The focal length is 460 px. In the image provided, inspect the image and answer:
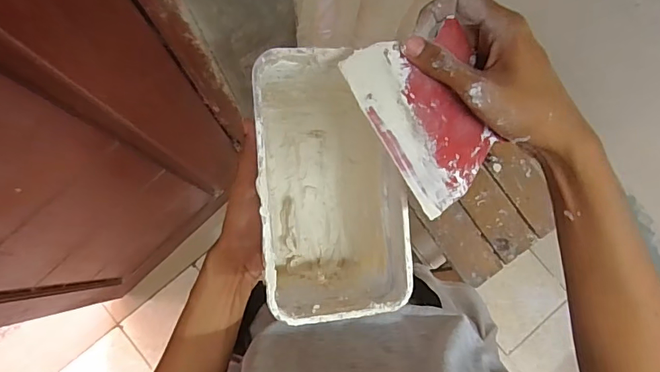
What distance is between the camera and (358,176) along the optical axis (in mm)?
428

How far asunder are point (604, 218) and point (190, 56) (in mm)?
538

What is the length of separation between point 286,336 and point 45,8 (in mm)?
369

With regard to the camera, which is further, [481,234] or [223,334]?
[481,234]

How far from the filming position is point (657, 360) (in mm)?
325

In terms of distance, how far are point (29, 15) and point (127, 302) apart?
1.25 meters

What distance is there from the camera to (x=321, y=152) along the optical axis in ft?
1.54

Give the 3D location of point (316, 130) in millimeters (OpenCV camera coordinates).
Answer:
(-14, -56, 468)

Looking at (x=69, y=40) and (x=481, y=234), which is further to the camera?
(x=481, y=234)

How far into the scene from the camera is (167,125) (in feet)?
2.43

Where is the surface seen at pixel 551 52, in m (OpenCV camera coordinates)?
(0.562, -0.339, 1.165)

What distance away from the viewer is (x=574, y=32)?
1089 mm

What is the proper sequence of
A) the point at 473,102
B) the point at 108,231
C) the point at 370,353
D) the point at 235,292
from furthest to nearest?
the point at 108,231
the point at 235,292
the point at 370,353
the point at 473,102

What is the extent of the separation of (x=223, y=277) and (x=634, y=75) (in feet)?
3.47

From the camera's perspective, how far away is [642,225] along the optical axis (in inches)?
53.64

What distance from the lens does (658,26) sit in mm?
942

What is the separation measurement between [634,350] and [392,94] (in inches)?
10.11

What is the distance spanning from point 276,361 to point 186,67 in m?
0.45

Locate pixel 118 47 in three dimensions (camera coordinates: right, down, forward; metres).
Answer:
(-0.253, -0.165, 0.548)

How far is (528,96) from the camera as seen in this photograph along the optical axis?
31.3 cm

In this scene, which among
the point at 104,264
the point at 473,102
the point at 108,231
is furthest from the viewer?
the point at 104,264

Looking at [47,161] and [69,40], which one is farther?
[47,161]

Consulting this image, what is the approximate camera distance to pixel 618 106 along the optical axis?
113.2cm
